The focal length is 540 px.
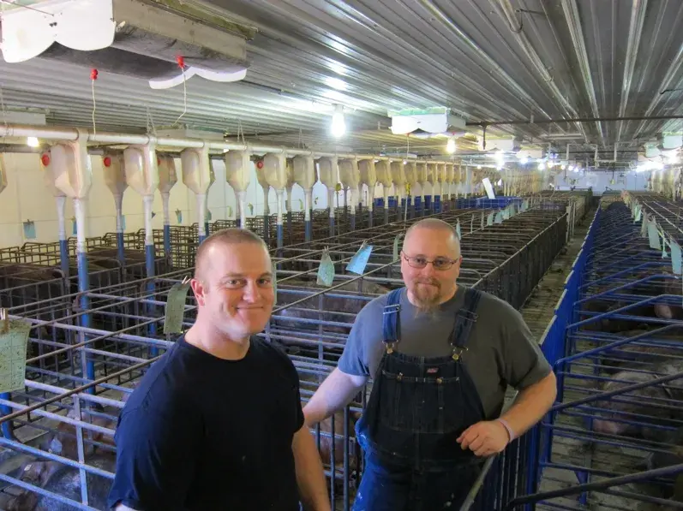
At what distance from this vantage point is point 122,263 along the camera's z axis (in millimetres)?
9617

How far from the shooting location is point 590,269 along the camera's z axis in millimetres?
9398

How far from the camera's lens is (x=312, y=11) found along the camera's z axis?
407cm

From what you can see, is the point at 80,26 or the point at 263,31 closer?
the point at 80,26

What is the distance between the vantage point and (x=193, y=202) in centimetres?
1942

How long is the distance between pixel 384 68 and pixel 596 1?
8.13 ft

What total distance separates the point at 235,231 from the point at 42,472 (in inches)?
158

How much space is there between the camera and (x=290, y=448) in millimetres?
2064

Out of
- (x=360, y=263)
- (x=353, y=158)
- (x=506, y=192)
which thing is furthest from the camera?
(x=506, y=192)

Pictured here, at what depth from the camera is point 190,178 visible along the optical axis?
9.19 m

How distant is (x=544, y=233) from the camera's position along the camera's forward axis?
12.8 meters

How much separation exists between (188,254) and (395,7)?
847 cm

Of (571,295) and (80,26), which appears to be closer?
(80,26)

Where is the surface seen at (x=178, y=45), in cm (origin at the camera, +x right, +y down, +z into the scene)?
(-100, -129, 332)

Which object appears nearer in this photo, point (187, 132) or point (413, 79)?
point (413, 79)

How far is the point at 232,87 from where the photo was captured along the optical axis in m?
7.37

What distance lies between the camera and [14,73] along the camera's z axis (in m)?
5.89

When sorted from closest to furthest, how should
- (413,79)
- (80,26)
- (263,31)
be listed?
(80,26)
(263,31)
(413,79)

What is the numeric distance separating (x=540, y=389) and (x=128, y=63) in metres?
3.35

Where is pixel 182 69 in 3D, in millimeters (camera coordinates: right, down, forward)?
(-1128, -1316, 3812)

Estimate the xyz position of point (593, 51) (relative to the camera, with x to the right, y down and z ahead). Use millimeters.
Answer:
(2788, -2257, 5961)

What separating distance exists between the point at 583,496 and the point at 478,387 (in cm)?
357

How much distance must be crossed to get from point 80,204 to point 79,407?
4325mm
